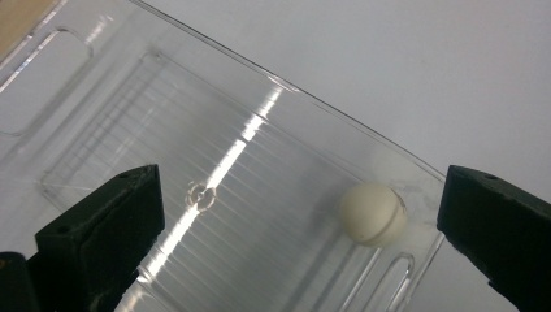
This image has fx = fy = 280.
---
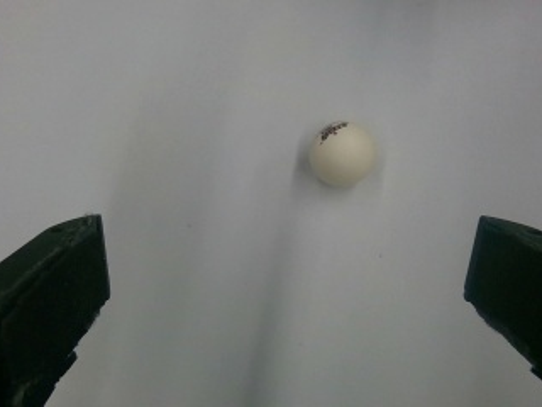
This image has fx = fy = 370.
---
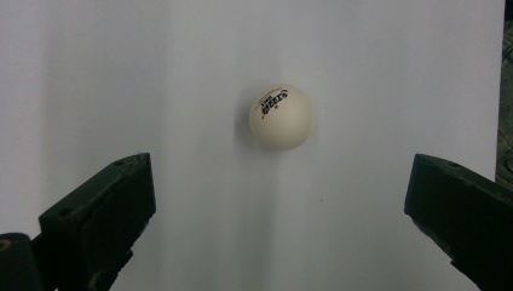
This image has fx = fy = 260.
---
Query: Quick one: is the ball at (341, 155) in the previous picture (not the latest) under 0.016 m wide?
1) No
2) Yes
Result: 1
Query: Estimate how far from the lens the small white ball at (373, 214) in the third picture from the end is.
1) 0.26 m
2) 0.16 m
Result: 2
